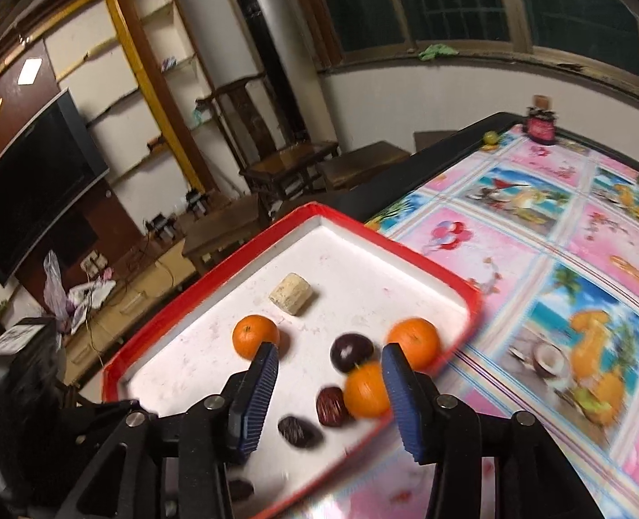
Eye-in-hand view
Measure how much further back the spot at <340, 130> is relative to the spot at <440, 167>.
162.0 centimetres.
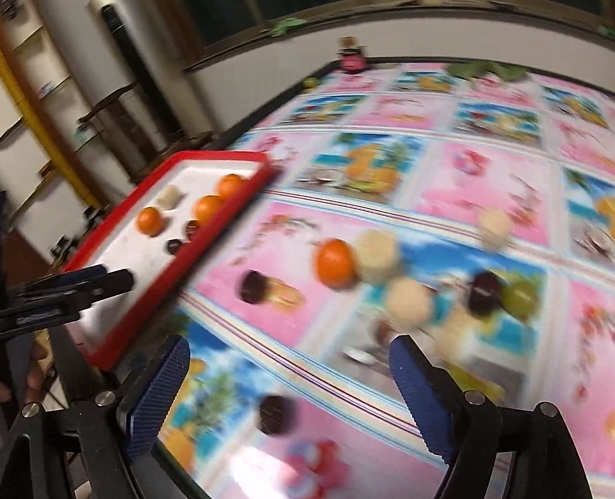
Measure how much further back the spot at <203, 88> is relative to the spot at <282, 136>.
141.9 centimetres.
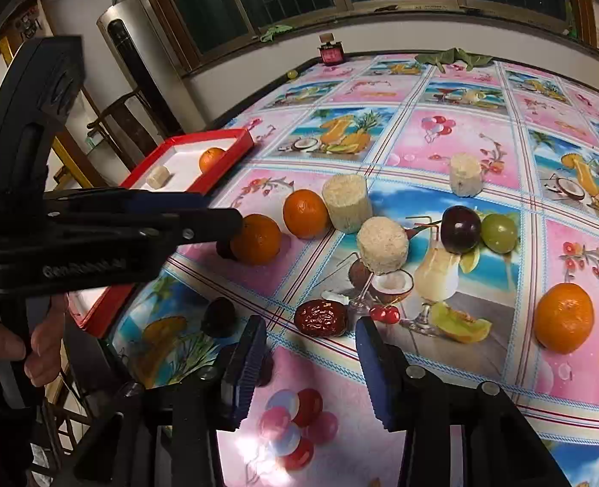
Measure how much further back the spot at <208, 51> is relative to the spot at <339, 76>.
110.1 centimetres.
